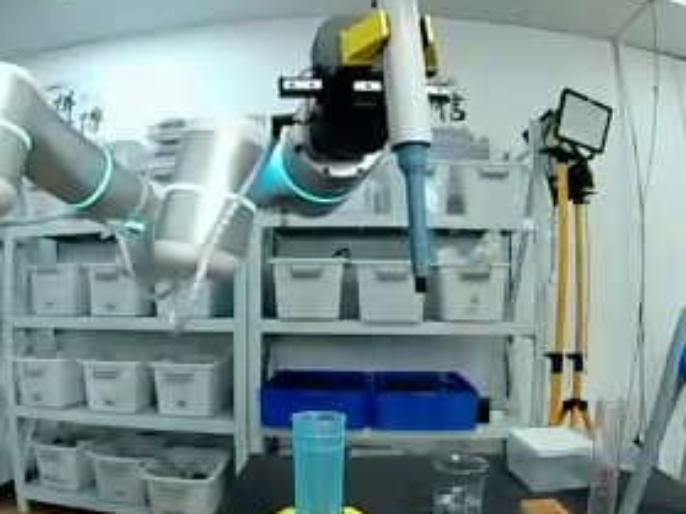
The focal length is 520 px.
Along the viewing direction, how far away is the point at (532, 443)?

69.0 centimetres

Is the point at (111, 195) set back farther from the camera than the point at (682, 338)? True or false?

true

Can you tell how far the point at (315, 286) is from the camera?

197.0 centimetres

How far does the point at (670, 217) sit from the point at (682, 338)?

261.7 centimetres

